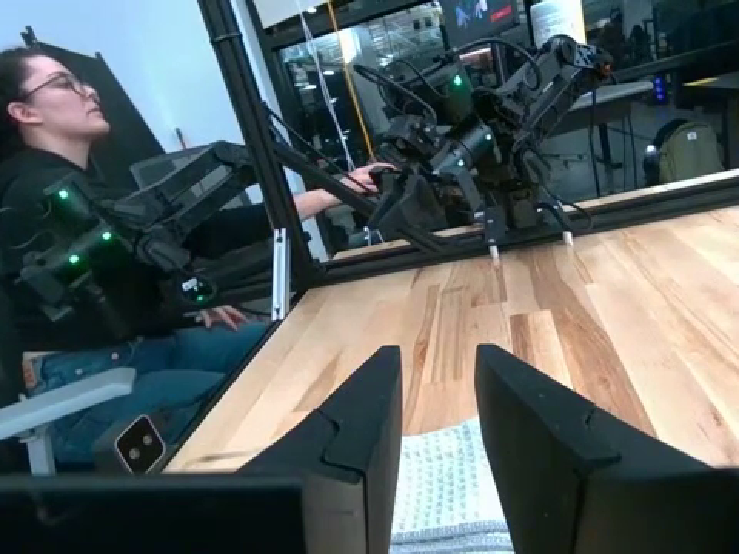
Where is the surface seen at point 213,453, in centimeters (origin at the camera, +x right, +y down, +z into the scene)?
(-13.9, 15.7, 45.1)

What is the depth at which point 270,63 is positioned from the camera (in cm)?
396.4

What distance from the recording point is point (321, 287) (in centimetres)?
82.7

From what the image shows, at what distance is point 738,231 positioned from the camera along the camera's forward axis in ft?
1.900

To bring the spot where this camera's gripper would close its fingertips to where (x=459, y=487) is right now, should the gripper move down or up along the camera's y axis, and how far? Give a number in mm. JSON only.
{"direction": "down", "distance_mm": 113}

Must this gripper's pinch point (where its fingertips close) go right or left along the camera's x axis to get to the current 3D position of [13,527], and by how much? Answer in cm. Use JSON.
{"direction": "left", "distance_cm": 4.2}

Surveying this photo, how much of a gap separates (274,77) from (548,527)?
4.305 meters

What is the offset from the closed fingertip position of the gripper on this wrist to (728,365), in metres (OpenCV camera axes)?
(0.258, 0.048, 0.255)

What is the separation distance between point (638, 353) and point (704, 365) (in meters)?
0.051

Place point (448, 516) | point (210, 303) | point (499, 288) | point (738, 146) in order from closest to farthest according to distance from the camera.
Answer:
1. point (448, 516)
2. point (499, 288)
3. point (210, 303)
4. point (738, 146)

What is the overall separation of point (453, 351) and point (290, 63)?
12.935 feet

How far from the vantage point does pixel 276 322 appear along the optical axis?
28.67 inches

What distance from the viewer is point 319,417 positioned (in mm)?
72

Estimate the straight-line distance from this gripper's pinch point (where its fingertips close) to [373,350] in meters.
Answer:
0.451

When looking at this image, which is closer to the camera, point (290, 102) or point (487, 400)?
point (487, 400)

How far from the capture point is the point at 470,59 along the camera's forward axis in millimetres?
661

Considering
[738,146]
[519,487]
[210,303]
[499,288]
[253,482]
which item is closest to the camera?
[253,482]

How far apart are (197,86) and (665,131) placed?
110.71 inches

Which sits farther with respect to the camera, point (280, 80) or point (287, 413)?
point (280, 80)

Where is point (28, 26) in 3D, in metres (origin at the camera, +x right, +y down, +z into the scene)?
(-1.782, -1.310, 2.704)

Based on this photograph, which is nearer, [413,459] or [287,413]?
[413,459]

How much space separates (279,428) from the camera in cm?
45.9

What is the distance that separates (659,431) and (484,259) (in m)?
0.430

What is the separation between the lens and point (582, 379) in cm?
40.1

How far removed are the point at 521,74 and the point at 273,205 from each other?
41.0 cm

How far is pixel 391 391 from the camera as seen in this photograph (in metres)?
0.081

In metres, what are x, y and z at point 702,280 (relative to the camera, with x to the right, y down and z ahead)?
(0.344, 0.004, 0.493)
